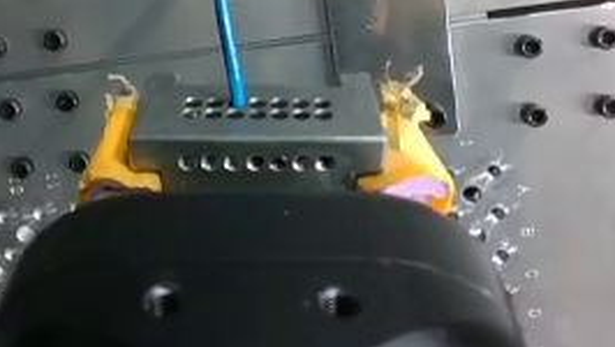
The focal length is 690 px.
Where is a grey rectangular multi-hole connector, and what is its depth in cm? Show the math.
Location: (301, 142)
Edges: (130, 145), (382, 130)
Size in pixels = √((382 - 130)² + (145 - 130)²) = 252 px
Actual size ≈ 4.3 cm
Depth = focal length × actual size / size in pixels = 690 × 4.3 / 252 = 11.8 cm
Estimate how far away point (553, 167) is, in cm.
31.1
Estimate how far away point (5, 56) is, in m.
0.34
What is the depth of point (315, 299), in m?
0.07
